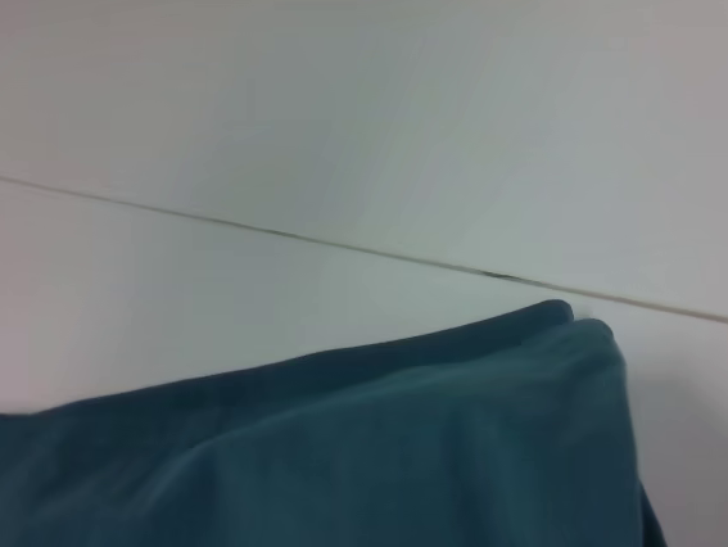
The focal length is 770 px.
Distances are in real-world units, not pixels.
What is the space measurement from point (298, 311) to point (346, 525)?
10.1cm

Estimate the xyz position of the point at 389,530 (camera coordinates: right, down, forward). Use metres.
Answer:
(0.009, 0.091, 0.277)

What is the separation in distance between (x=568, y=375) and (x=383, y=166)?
0.152 m

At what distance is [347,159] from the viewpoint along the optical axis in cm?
40.3

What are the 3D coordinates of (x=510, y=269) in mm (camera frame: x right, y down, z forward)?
(65, -2, 345)

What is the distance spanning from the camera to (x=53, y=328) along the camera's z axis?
0.360 meters

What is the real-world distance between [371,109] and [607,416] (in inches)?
8.50

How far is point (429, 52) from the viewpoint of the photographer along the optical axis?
44.9cm

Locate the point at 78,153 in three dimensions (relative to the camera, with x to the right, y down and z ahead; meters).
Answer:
(-0.159, -0.067, 0.435)

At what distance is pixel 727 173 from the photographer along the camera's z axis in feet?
1.187

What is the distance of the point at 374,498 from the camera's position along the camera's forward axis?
0.284 meters

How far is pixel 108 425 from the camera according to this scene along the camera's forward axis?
1.062ft

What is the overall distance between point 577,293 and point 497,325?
0.124ft

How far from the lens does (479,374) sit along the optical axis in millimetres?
306

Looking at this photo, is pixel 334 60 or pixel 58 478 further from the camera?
pixel 334 60

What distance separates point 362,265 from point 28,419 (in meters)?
0.157

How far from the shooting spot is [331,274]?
0.357m

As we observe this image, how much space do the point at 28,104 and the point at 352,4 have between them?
8.12 inches

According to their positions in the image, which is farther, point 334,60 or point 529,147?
point 334,60

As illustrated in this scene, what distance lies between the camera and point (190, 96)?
454mm

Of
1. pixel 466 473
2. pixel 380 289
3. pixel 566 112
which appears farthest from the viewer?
pixel 566 112

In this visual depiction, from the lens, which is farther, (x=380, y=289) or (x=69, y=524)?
(x=380, y=289)

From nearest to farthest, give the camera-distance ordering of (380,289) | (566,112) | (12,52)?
(380,289) → (566,112) → (12,52)
